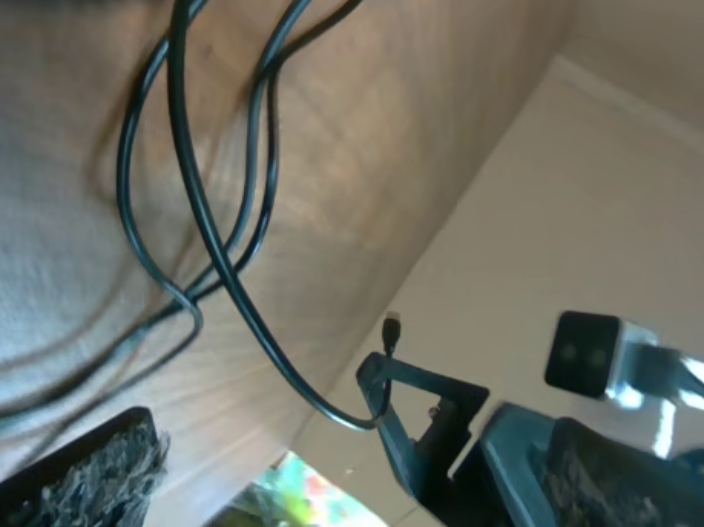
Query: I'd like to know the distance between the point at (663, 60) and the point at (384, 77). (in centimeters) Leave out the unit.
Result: 55.7
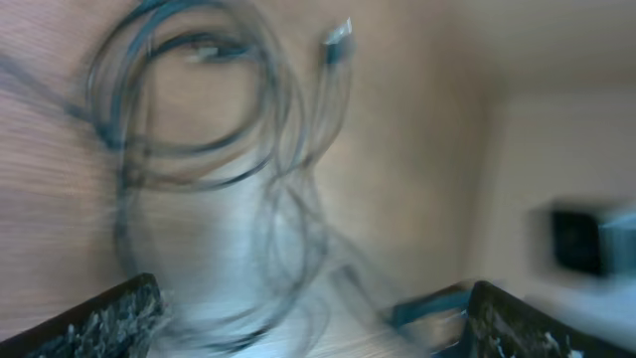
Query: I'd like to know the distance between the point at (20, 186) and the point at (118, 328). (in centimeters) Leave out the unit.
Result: 11.3
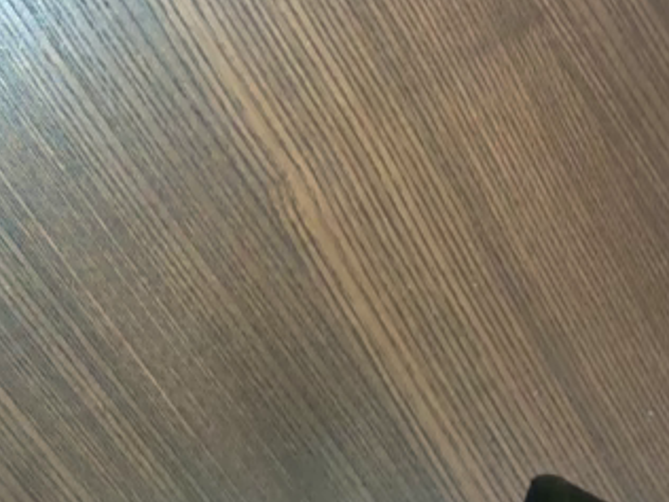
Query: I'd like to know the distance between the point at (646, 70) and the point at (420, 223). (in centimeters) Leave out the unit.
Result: 8.8
